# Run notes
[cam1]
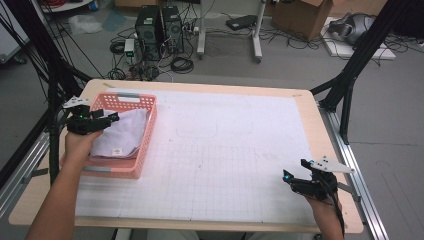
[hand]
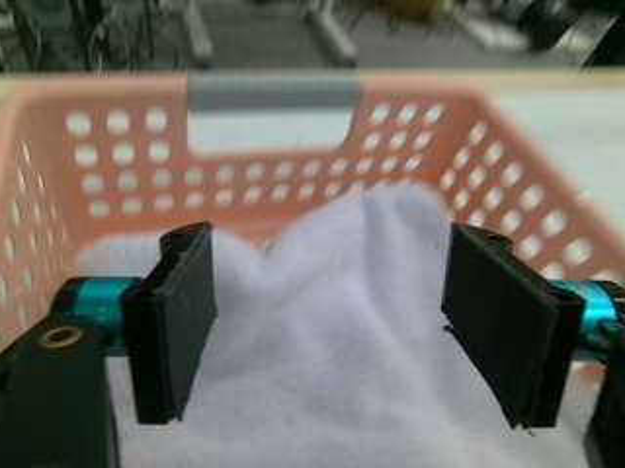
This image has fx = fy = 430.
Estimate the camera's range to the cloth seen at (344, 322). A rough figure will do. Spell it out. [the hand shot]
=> Twenty centimetres
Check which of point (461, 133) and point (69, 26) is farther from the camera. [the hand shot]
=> Point (69, 26)
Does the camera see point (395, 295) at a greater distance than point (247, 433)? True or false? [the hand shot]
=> True
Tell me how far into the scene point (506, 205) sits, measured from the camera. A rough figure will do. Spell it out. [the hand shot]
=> Twenty centimetres
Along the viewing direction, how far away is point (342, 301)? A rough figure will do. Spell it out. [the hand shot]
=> Twenty centimetres
